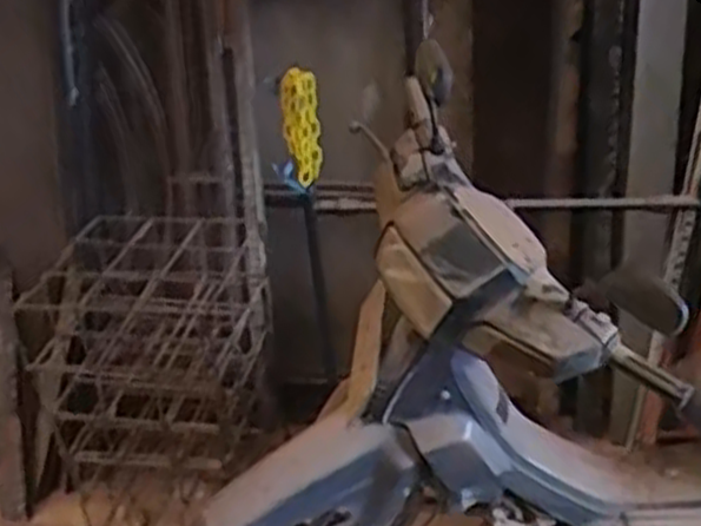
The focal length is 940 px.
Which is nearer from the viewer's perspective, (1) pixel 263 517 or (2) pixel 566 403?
(1) pixel 263 517

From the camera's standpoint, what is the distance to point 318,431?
1.53 meters

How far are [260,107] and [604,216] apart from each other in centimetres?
89.2

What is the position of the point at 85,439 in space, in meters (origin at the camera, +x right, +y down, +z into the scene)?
(-0.618, 0.411, 2.187)

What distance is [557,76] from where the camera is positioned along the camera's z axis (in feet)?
7.41

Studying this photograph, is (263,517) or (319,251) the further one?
(319,251)

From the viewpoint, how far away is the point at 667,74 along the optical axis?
85.22 inches

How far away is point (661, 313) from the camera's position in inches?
42.08

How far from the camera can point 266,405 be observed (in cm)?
248.0

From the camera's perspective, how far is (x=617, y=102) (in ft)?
7.12

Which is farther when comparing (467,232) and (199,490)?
(199,490)

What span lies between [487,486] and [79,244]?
3.696 feet

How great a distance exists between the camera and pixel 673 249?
2279mm

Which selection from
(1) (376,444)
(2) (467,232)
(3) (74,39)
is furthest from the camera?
(3) (74,39)

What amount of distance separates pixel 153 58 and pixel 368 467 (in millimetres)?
1309

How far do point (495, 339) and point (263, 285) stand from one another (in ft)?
3.81

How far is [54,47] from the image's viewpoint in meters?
2.29

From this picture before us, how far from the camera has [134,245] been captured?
2.21 metres

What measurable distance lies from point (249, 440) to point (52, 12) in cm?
119.1

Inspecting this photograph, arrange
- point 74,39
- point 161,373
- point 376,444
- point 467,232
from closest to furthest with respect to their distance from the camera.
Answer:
1. point 467,232
2. point 376,444
3. point 161,373
4. point 74,39

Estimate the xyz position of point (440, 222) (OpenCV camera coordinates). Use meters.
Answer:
(0.128, -0.058, 1.346)

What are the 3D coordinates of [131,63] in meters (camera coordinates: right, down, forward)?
(-0.552, -0.503, 2.363)

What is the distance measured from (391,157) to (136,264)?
0.99 meters
